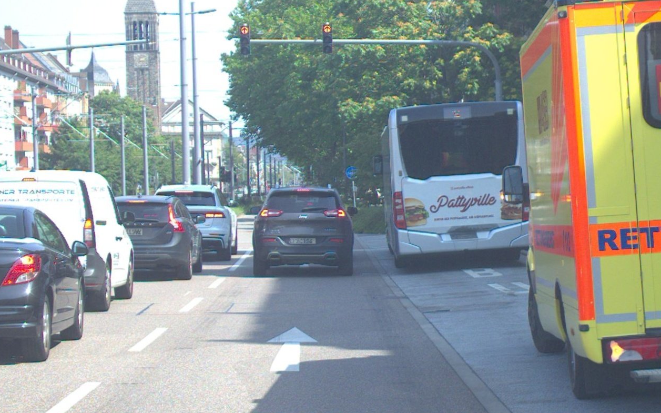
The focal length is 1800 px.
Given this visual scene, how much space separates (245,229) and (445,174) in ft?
25.9

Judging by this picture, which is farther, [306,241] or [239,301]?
[306,241]

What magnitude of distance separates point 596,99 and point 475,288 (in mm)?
16412

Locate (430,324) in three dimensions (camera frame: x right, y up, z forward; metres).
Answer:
(1.14, -1.34, 20.59)

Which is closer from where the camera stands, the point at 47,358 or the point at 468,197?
the point at 47,358

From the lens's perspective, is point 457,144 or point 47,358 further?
point 457,144

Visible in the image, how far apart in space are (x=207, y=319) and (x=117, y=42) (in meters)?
28.8

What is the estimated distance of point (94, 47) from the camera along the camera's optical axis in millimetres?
49463

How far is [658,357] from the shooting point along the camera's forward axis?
36.0 feet

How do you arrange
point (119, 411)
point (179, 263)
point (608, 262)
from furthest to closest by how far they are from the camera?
point (179, 263)
point (119, 411)
point (608, 262)

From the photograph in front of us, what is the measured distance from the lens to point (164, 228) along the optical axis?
30642 mm

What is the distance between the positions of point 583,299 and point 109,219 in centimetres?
1195

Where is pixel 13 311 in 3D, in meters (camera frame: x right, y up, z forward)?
(-2.70, -0.88, 15.38)

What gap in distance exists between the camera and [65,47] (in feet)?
162

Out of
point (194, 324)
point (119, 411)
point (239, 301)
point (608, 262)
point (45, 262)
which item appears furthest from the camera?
point (239, 301)

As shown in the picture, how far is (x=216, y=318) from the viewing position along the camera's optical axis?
21.7m

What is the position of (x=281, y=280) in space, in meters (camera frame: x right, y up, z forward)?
(-0.83, -1.25, 30.48)

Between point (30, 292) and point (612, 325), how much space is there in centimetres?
627

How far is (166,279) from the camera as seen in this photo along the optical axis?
31056 millimetres

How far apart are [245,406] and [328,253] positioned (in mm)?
19835

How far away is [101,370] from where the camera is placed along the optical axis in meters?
15.2

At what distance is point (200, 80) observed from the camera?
70963 mm

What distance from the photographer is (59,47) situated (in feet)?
162
